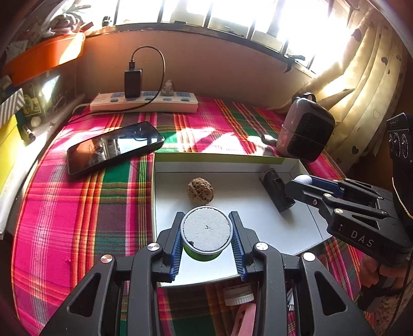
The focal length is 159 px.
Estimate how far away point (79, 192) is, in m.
0.156
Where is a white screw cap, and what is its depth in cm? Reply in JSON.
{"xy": [238, 295], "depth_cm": 10.6}
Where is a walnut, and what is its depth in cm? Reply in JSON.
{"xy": [200, 189], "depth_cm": 17.2}
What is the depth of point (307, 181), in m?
0.143
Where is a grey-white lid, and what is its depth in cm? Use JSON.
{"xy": [205, 231], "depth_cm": 9.6}
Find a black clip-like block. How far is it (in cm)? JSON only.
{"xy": [277, 189], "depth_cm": 20.8}
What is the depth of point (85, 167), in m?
0.170
